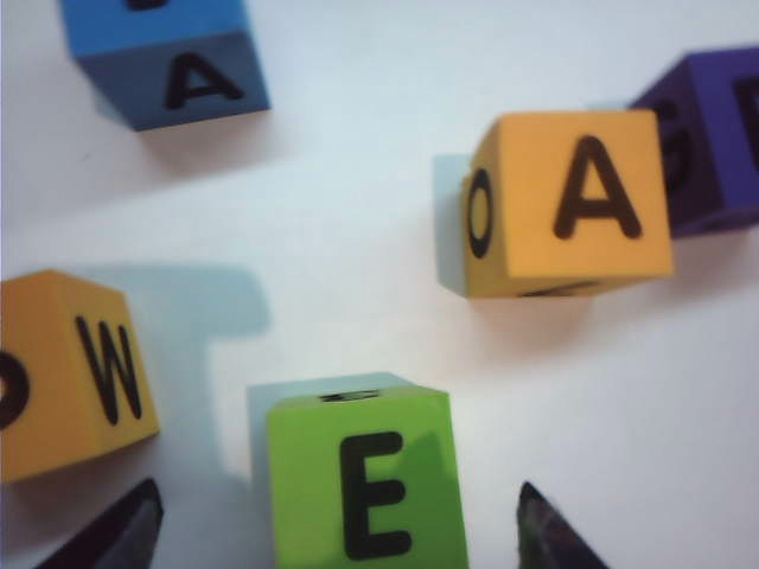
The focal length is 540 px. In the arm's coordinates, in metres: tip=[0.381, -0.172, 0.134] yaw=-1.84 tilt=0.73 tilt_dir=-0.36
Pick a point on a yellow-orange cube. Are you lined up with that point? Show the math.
Yellow-orange cube: at (77, 402)
Spot straight below the gripper: (339, 470)
Error right in the image ≈ -0.065 m
Error up in the image ≈ 0.015 m
Image right, in the arm's axes = (cos(yaw), sin(yaw)) = (cos(-1.84), sin(-1.84)) = (-0.266, -0.964)
Image up, in the arm's axes = (-sin(yaw), cos(yaw)) = (0.964, -0.266)
Move = error right · image right + error up · image up = -0.065 · (-0.266, -0.964) + 0.015 · (0.964, -0.266) = (0.032, 0.059) m
New position = tip + move = (0.381, -0.172) + (0.032, 0.059) = (0.413, -0.113) m
Length of the move = √(0.032² + 0.059²) = 0.067 m
Lined up (within 0.02 m)? 0.067 ≥ 0.02, so no
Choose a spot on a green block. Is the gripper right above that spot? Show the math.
Green block: at (362, 461)
Spot straight below the gripper: (339, 470)
Error right in the image ≈ 0.007 m
Error up in the image ≈ 0.002 m
Image right, in the arm's axes = (cos(yaw), sin(yaw)) = (cos(-1.84), sin(-1.84)) = (-0.266, -0.964)
Image up, in the arm's axes = (-sin(yaw), cos(yaw)) = (0.964, -0.266)
Move = error right · image right + error up · image up = 0.007 · (-0.266, -0.964) + 0.002 · (0.964, -0.266) = (0.000, -0.007) m
New position = tip + move = (0.381, -0.172) + (0.000, -0.007) = (0.381, -0.179) m
Length of the move = √(0.000² + (-0.007)²) = 0.007 m
Lined up (within 0.02 m)? 0.007 < 0.02, so yes
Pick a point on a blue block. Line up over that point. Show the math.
Blue block: at (172, 62)
Spot straight below the gripper: (339, 470)
Error right in the image ≈ -0.053 m
Error up in the image ≈ 0.115 m
Image right, in the arm's axes = (cos(yaw), sin(yaw)) = (cos(-1.84), sin(-1.84)) = (-0.266, -0.964)
Image up, in the arm's axes = (-sin(yaw), cos(yaw)) = (0.964, -0.266)
Move = error right · image right + error up · image up = -0.053 · (-0.266, -0.964) + 0.115 · (0.964, -0.266) = (0.125, 0.021) m
New position = tip + move = (0.381, -0.172) + (0.125, 0.021) = (0.506, -0.151) m
Length of the move = √(0.125² + 0.021²) = 0.127 m
Lined up to begin with (within 0.02 m)? 0.127 ≥ 0.02, so no
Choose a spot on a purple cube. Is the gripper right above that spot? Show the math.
Purple cube: at (705, 101)
Spot straight below the gripper: (339, 470)
Error right in the image ≈ 0.108 m
Error up in the image ≈ 0.110 m
Image right, in the arm's axes = (cos(yaw), sin(yaw)) = (cos(-1.84), sin(-1.84)) = (-0.266, -0.964)
Image up, in the arm's axes = (-sin(yaw), cos(yaw)) = (0.964, -0.266)
Move = error right · image right + error up · image up = 0.108 · (-0.266, -0.964) + 0.110 · (0.964, -0.266) = (0.077, -0.133) m
New position = tip + move = (0.381, -0.172) + (0.077, -0.133) = (0.458, -0.305) m
Length of the move = √(0.077² + (-0.133)²) = 0.154 m
Lined up (within 0.02 m)? 0.154 ≥ 0.02, so no
